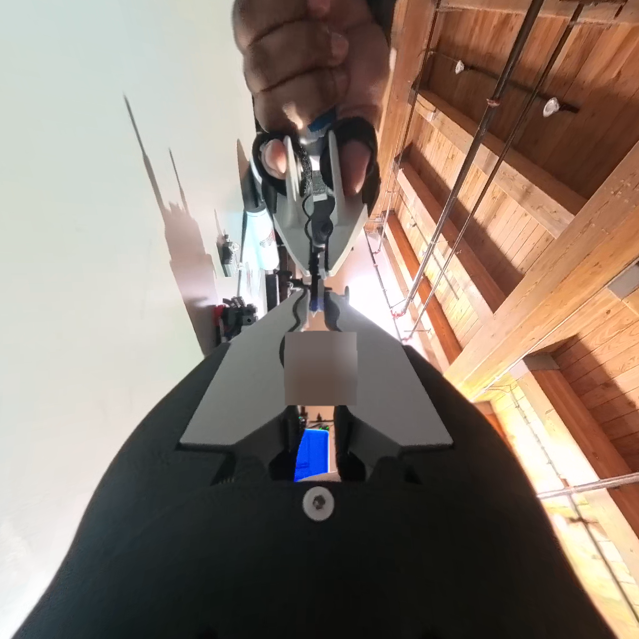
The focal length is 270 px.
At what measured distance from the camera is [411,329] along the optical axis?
16.338ft

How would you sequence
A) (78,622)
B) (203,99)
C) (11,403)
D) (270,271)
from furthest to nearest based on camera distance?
(270,271), (203,99), (11,403), (78,622)

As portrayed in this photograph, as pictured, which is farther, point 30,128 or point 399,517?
point 30,128

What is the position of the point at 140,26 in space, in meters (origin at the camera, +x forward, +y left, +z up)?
(0.138, 0.092, 0.150)

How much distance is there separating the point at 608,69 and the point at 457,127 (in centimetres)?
160.6

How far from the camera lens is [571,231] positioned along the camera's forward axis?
1.823 metres

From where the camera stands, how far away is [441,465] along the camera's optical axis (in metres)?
0.061

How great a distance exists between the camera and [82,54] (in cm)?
9.9

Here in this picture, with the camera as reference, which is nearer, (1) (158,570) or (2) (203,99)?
(1) (158,570)

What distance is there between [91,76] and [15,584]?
0.543 ft

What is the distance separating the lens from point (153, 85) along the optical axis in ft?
0.491

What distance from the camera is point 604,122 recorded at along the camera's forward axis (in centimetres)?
218.5

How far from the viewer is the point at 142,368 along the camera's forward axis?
0.129 metres

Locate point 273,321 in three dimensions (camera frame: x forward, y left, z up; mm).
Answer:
(107, 18, -1)

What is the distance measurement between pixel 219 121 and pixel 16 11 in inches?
9.37

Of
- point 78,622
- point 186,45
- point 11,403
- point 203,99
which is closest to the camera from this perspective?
point 78,622

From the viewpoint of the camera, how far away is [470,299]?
3.495 meters

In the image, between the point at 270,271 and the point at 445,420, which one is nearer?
the point at 445,420

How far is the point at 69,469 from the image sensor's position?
87 mm

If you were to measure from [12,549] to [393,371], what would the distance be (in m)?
0.112

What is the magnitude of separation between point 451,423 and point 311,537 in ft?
0.145

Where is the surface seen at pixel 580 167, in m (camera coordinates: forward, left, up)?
(2.378, -2.313, 1.345)

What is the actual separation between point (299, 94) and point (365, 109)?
0.044m
